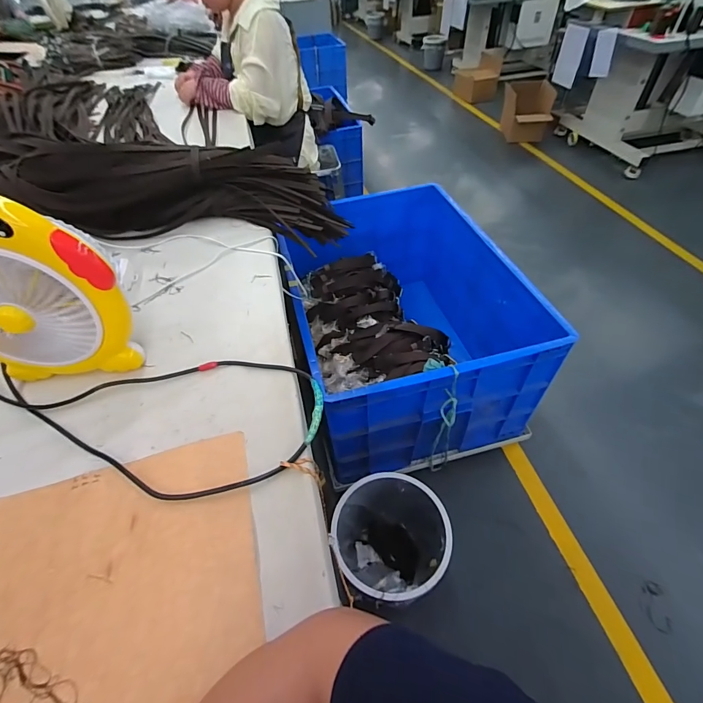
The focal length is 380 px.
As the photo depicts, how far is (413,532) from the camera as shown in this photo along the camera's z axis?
1.057 m

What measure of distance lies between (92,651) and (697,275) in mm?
2351

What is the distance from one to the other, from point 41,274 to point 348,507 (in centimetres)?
75.9

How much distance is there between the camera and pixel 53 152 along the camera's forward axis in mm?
737

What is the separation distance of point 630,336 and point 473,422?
4.586 ft

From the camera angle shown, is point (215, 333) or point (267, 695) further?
point (215, 333)

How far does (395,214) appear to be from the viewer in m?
1.385

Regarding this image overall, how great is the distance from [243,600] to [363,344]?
2.712 feet

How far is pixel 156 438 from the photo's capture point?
49.7 centimetres

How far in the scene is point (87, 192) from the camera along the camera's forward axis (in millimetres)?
748

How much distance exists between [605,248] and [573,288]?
0.254m

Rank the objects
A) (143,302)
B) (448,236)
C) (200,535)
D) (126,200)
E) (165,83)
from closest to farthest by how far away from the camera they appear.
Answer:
(200,535), (143,302), (126,200), (448,236), (165,83)

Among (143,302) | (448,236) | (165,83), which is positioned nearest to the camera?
(143,302)

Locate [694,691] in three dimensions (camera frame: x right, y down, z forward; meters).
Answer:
(0.796, 0.787, 0.876)

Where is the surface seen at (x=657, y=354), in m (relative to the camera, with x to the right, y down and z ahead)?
(1.425, 0.013, 1.757)

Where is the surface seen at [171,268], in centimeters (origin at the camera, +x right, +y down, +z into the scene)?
(-35.6, -16.4, 74.7)

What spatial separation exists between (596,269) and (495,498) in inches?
62.84

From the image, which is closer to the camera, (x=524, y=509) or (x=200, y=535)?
(x=200, y=535)

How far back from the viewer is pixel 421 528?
105.1 cm

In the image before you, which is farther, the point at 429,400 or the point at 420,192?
the point at 420,192

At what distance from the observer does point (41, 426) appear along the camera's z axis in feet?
1.687

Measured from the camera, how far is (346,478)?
110.9cm

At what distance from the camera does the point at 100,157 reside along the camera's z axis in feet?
2.394
